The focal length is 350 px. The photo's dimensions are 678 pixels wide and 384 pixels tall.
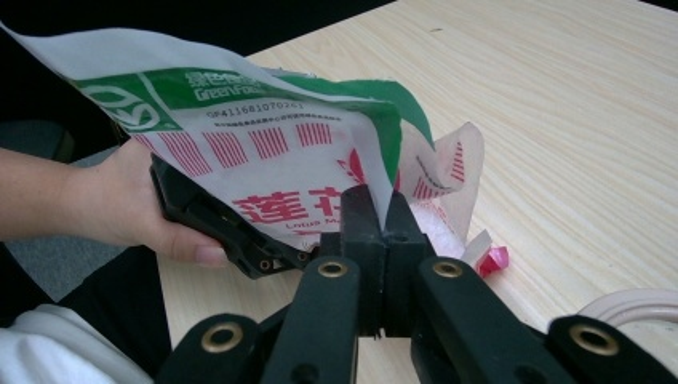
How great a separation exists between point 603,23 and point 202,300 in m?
0.51

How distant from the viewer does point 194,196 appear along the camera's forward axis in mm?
173

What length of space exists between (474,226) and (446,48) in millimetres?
249

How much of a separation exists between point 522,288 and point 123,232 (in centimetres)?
24.1

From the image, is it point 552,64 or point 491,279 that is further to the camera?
point 552,64

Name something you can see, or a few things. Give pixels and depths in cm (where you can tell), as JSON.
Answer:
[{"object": "small red scrap", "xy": [493, 258], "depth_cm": 22.0}, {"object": "bag", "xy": [280, 151], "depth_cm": 12.7}, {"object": "pale cable", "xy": [632, 308]}]

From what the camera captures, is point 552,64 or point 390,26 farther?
point 390,26

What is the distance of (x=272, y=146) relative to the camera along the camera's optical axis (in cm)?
12.5

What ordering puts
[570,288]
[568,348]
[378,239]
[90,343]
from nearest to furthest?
[568,348] → [378,239] → [570,288] → [90,343]

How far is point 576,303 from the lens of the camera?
207mm

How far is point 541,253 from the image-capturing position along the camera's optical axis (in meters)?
0.23

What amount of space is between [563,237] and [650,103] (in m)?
0.18

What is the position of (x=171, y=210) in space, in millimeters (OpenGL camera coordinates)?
(-83, -9, -173)

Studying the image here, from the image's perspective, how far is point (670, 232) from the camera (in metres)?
0.23

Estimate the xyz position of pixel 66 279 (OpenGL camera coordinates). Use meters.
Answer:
(-0.843, -0.271, -1.068)

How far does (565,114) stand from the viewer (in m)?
0.31

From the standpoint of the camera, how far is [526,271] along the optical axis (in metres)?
0.22

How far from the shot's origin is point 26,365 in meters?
0.24
